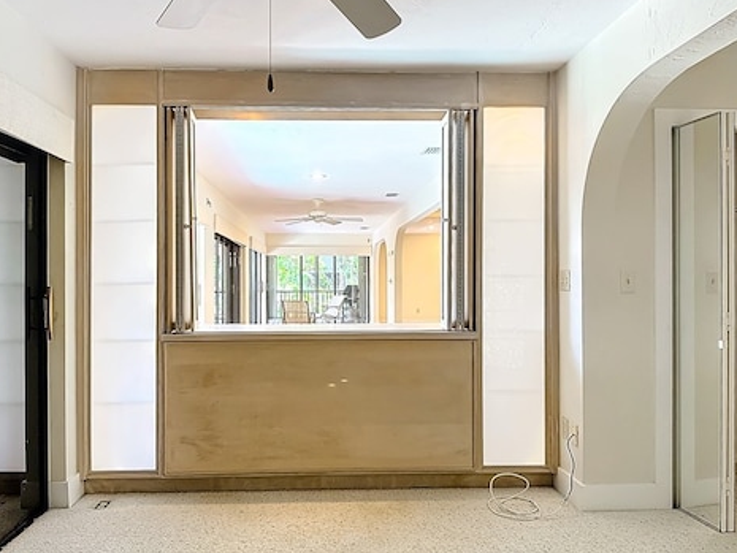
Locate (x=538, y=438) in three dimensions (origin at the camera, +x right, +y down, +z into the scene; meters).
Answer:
(0.99, 0.95, 3.74)

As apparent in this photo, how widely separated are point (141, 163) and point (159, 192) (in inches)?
7.5

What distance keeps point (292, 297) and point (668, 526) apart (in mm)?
12497

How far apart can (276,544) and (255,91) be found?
2.40m

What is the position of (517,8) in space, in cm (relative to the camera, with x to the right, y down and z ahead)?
(65, -117, 276)

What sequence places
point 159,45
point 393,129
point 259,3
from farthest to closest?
point 393,129 → point 159,45 → point 259,3

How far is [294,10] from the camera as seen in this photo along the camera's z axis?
8.89 feet

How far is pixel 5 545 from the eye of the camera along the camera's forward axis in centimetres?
279

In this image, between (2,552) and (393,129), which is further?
(393,129)

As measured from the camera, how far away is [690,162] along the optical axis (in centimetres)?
333

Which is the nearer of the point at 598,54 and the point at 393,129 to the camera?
the point at 598,54

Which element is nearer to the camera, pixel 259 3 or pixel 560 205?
pixel 259 3

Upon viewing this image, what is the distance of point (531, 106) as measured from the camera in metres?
3.73

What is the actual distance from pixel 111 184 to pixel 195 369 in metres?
1.17

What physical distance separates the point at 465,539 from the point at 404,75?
2500 mm

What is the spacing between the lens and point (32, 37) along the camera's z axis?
2.87m

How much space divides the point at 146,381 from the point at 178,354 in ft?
0.78

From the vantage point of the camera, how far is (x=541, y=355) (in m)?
3.74

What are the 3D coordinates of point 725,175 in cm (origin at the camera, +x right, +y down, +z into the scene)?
(166, -47, 302)

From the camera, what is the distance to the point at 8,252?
3.01m

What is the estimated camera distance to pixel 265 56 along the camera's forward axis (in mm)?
3303

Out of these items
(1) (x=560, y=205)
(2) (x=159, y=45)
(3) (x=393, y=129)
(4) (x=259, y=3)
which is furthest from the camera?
(3) (x=393, y=129)

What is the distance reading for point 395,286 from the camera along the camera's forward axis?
1068 centimetres
